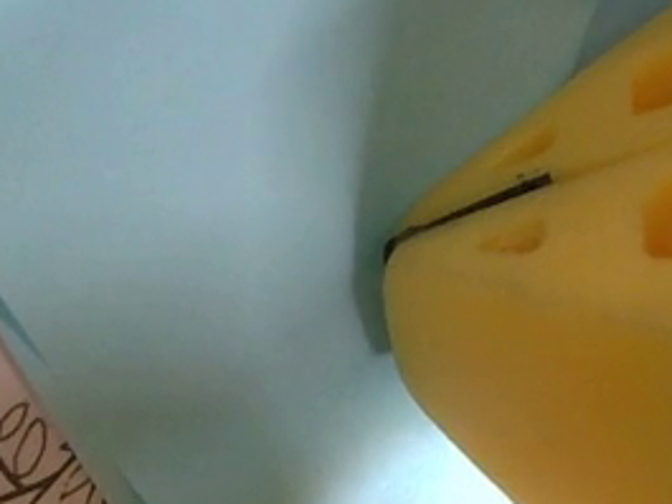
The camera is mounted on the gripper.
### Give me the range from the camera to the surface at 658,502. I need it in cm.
6.3 cm

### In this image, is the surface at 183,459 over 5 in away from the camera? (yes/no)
no

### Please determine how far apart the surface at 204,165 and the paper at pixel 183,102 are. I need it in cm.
0.5 cm

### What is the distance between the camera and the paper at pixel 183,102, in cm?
7.5 cm

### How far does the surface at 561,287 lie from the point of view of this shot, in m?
0.065 m

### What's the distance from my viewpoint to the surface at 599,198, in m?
0.071 m

